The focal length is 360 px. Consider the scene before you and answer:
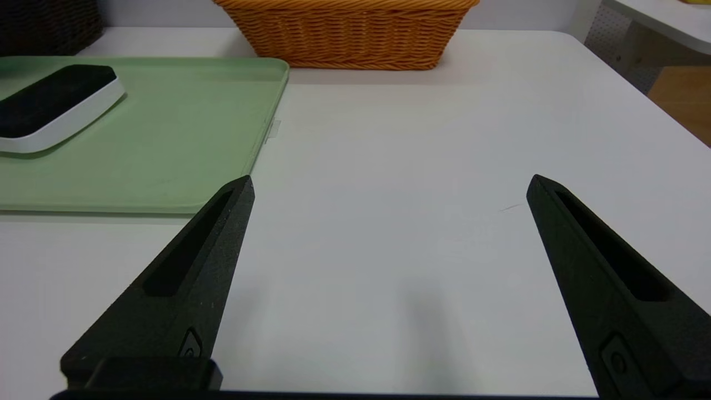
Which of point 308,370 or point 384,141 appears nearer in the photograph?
point 308,370

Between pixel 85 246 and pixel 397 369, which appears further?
pixel 85 246

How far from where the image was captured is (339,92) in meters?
0.410

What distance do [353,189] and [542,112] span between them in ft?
0.767

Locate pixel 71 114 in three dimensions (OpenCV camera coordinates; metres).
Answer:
(-0.264, -0.081, 0.328)

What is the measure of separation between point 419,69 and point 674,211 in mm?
300

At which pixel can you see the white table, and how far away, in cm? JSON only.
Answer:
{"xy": [416, 250], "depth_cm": 24.1}

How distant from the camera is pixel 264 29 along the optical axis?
41.3 cm

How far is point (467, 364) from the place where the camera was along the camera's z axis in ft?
0.607

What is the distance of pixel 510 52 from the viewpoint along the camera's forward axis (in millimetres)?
497

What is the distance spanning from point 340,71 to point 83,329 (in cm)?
36.9

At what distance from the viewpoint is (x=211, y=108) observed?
375 millimetres

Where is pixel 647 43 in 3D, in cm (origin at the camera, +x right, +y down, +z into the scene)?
(61.3, -33.6, 75.6)

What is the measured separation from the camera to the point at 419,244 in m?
0.245

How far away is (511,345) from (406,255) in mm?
80

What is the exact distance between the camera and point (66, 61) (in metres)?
0.449

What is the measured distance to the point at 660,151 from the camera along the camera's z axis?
0.325 metres
